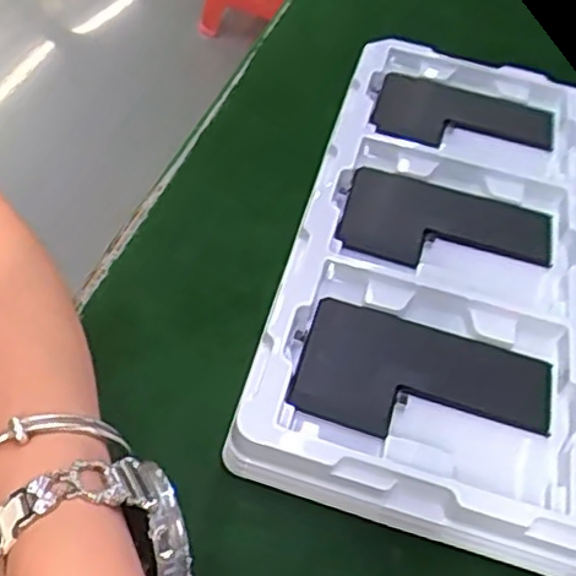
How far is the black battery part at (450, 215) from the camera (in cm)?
38.2
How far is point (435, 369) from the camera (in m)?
0.315
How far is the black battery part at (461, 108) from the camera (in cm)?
44.0
